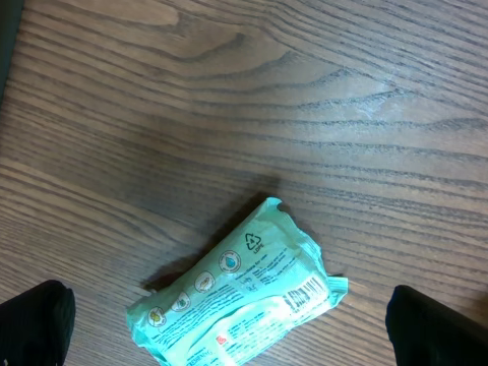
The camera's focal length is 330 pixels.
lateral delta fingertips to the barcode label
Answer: 50 millimetres to the right
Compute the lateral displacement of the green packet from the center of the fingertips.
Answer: 19 millimetres to the right
